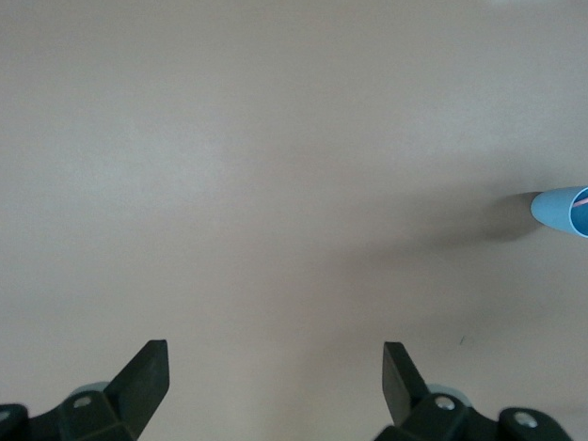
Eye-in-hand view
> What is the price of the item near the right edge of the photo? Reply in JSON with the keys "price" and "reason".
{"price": null, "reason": "The price can't be told from the photo."}
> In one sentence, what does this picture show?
A pale, mostly empty surface with a blue cup-like object at the right edge and two black gripper fingers at the bottom.
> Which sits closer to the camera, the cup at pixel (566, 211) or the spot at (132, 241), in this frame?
the cup at pixel (566, 211)
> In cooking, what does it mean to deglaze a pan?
It means adding liquid to a hot pan to loosen and dissolve the browned bits stuck to the bottom.
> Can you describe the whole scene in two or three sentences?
A plain, light greyish-beige surface fills most of the view, with soft shadows and a faint sheen across it. A light blue cup-like object is partly cut off at the right edge and casts a dark shadow to its left. Two black gripper fingers with visible screws reach in from the bottom corners.
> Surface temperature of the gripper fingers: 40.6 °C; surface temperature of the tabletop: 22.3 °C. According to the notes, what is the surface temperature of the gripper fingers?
The gripper fingers' surface temperature is given as 40.6 °C.
